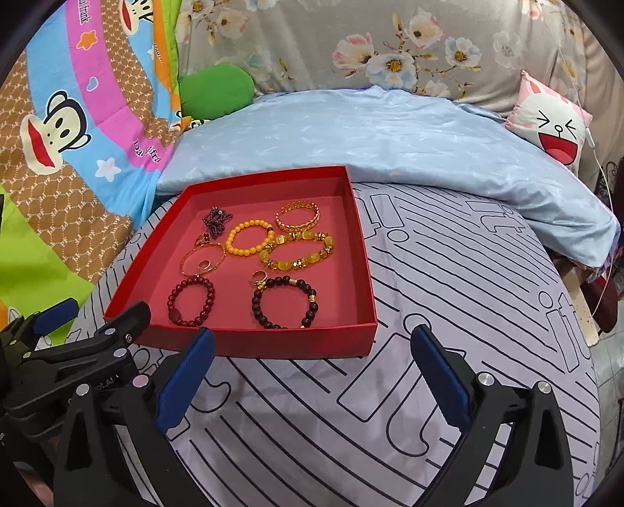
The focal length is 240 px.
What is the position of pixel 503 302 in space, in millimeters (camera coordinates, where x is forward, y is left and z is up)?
(187, -193, -40)

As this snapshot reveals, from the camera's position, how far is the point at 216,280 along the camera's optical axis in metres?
0.24

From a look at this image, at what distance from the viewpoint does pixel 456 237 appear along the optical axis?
257 mm

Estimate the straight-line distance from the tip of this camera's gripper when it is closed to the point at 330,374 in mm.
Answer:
63

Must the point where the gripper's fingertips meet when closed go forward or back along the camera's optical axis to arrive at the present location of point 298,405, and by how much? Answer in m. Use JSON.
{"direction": "forward", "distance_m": 0.025}

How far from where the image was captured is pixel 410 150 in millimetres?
377

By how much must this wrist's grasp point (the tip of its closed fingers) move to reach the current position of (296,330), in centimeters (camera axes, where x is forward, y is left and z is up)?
(1.1, 1.1, -0.4)

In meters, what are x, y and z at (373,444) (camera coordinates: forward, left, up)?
(0.128, -0.041, -0.124)

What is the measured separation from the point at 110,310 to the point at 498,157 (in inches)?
27.64

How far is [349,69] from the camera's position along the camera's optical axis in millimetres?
775

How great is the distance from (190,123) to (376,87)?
769 millimetres

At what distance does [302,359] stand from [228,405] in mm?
71

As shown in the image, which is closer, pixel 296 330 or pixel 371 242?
pixel 296 330

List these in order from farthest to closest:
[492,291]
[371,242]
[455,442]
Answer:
[371,242], [492,291], [455,442]

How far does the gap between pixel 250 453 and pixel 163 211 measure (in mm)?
406

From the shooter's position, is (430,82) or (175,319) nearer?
(175,319)

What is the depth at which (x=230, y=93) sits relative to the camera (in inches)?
30.01

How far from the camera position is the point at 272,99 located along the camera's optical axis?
0.83m

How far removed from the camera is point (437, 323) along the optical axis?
0.19 metres

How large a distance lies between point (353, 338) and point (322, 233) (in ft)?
0.48

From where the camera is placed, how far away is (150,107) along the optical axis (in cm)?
45.5

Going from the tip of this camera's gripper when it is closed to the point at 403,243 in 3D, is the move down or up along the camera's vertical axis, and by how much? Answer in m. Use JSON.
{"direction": "up", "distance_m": 0.058}

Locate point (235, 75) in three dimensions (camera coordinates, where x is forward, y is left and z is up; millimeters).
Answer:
(763, 333, 802)

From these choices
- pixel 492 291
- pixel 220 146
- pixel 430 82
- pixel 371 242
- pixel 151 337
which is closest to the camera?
pixel 151 337

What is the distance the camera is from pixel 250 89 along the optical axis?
0.83 metres

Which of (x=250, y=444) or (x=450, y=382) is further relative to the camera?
(x=250, y=444)
